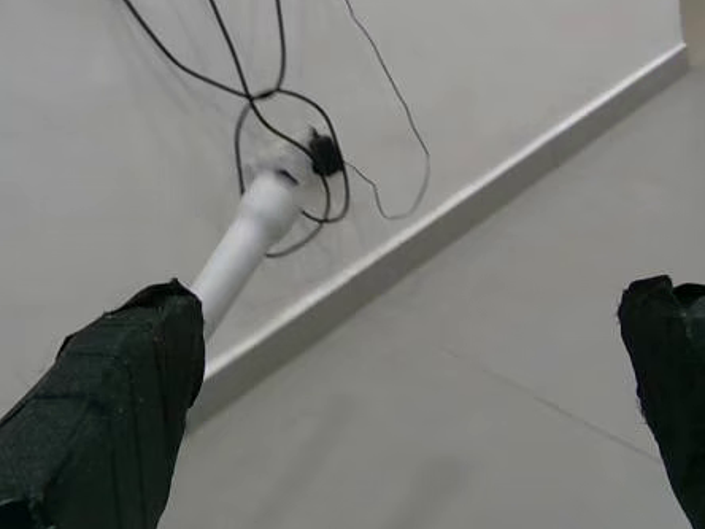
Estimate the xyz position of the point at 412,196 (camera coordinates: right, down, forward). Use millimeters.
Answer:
(103, -117, 1099)

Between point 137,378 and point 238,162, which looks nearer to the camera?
point 137,378

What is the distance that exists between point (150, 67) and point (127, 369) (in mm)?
803

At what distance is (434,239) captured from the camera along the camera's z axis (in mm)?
1143

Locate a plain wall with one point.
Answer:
(40, 180)

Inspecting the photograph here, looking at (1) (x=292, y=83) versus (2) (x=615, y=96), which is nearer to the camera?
(1) (x=292, y=83)

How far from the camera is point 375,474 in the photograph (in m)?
0.805

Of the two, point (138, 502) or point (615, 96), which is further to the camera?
point (615, 96)

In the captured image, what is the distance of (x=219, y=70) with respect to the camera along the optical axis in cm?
85.2

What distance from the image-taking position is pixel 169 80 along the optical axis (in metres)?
0.819

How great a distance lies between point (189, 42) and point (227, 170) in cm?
17.8

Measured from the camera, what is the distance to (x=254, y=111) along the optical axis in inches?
35.23

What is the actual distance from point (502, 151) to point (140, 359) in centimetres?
117.0

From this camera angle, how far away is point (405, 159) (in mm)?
1069

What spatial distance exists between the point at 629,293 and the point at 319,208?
0.905 meters

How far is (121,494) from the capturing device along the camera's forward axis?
0.074m

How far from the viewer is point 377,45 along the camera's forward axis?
3.200ft

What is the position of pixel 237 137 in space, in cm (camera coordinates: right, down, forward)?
(-15.9, -17.7, 89.3)
